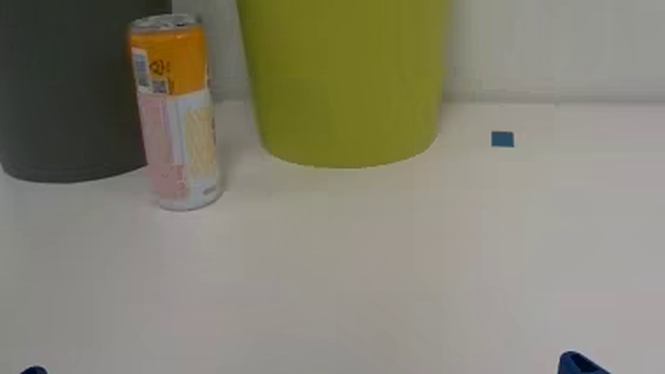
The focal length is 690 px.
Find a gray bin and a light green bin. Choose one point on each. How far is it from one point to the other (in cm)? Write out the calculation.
Gray bin: at (48, 25), depth ≈ 50.2 cm
Light green bin: at (343, 13), depth ≈ 50.4 cm
Difference in the image plane ≈ 21.6 cm
Depth difference = 50.4 - 50.2 = 0.2 cm
Total distance = √(difference in the image plane² + depth difference²) = √(21.6² + 0.2²) = 21.6 cm
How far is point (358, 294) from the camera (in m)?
0.396
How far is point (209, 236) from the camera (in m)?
0.469
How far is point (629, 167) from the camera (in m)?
0.537
